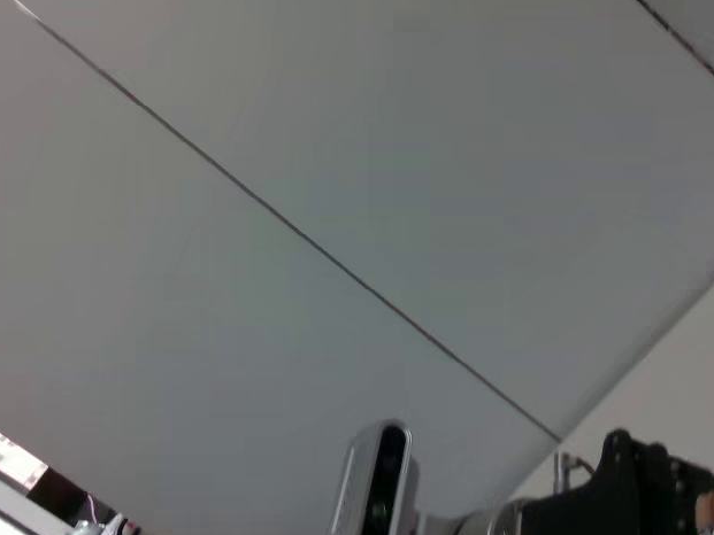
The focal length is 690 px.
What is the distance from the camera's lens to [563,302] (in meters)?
0.757

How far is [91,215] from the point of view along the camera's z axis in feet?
2.365

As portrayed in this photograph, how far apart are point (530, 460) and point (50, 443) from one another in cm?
53.0

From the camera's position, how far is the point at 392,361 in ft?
2.503

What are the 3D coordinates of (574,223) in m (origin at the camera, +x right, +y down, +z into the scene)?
(0.231, -0.047, 0.740)

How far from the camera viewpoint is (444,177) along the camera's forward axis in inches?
28.63

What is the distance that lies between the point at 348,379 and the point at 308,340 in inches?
2.48

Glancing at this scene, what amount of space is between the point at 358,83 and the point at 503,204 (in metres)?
0.197

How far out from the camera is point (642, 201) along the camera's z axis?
0.737m

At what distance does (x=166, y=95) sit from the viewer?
0.704 meters

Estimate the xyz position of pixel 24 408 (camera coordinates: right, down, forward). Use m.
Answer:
(-0.355, 0.151, 0.754)

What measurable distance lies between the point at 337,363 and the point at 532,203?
271mm

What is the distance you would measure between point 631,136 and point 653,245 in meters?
0.119

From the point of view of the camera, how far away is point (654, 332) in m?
0.765

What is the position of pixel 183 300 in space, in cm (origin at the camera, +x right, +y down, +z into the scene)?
(-18.4, 3.5, 74.0)

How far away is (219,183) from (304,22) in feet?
0.596

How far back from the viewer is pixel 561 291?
754mm

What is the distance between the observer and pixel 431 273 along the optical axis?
2.446ft
